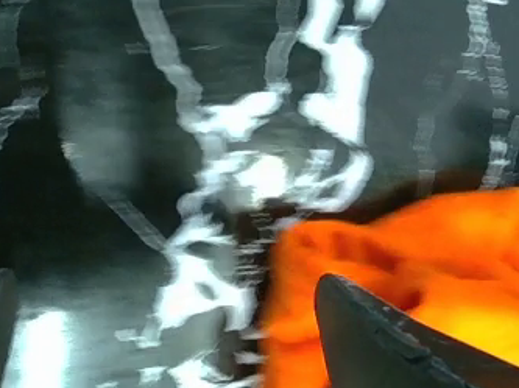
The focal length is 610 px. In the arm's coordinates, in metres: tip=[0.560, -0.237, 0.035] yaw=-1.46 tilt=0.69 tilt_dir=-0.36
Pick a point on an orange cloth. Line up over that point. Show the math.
Orange cloth: at (490, 267)
Going straight down, the gripper lands at: (145, 269)
Gap right in the picture ≈ 0.098 m
Gap up in the picture ≈ -0.004 m
Picture right, in the arm's axes = (cos(yaw), sin(yaw)) = (cos(-1.46), sin(-1.46)) = (0.111, -0.994)
Picture up, in the arm's axes = (-sin(yaw), cos(yaw)) = (0.994, 0.111)
Move = gap right × picture right + gap up × picture up = 0.098 × (0.111, -0.994) + (-0.004) × (0.994, 0.111) = (0.007, -0.098) m
Goal = tip + move = (0.560, -0.237) + (0.007, -0.098) = (0.567, -0.335) m
Distance to move = √(0.007² + (-0.098)²) = 0.098 m
Already lined up (within 0.02 m)? 0.098 ≥ 0.02, so no
